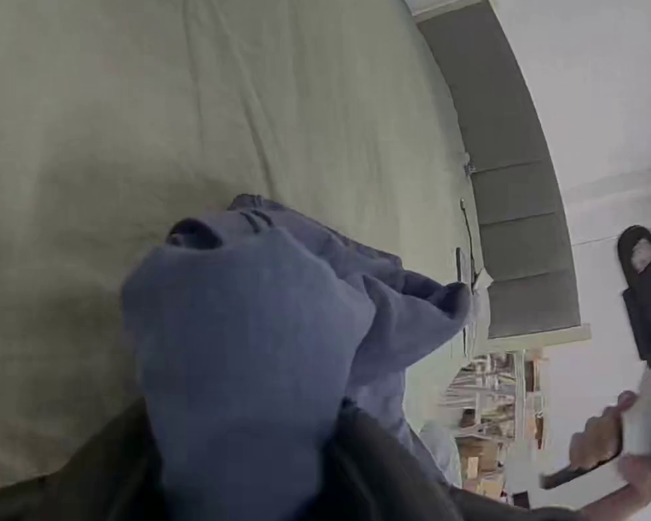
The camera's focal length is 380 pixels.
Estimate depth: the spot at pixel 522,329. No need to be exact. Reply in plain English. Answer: Looks like 99 cm.
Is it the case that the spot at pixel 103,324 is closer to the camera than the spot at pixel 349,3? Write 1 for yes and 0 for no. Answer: 1
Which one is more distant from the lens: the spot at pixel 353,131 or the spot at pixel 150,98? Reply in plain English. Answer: The spot at pixel 353,131, by depth.
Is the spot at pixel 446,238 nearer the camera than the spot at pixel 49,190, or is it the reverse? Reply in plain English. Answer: The spot at pixel 49,190 sits closer.
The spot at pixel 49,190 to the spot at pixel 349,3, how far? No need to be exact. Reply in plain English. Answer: Looks like 43 cm.
